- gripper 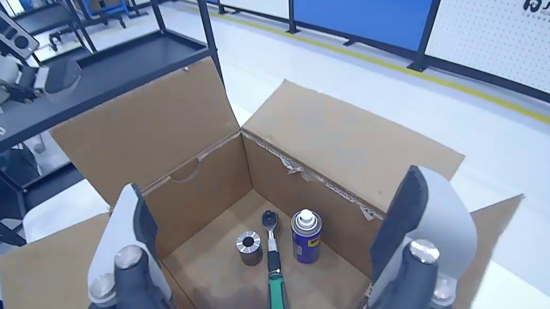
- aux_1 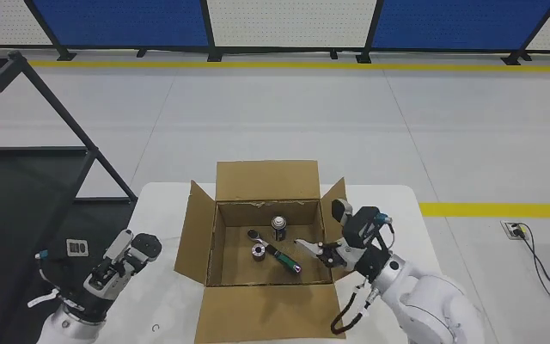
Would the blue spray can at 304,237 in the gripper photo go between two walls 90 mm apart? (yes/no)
yes
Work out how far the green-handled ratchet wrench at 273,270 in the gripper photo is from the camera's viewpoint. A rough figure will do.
394 mm
